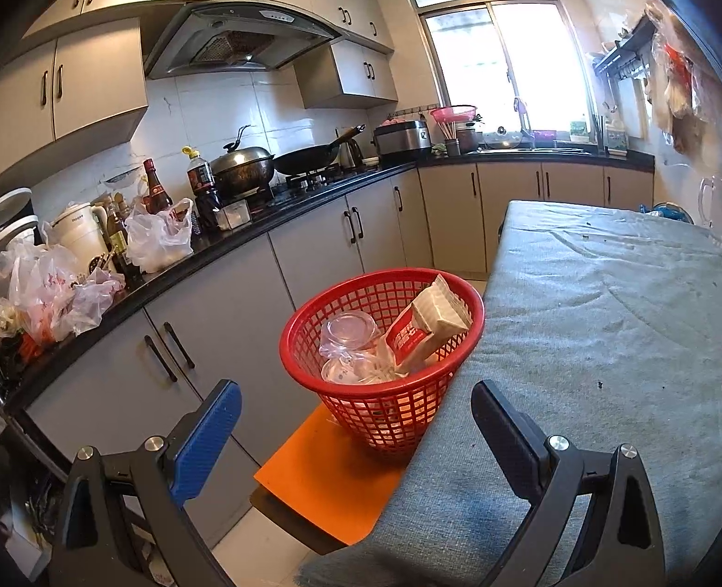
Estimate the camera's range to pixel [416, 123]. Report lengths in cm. Looks like 142.9 centimeters.
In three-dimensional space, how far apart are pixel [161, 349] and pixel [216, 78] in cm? Estimated: 125.9 centimeters.
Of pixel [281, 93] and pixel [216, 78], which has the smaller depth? Pixel [216, 78] is nearer the lens.
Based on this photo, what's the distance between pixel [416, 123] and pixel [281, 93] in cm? Best guess: 80.3 centimeters.
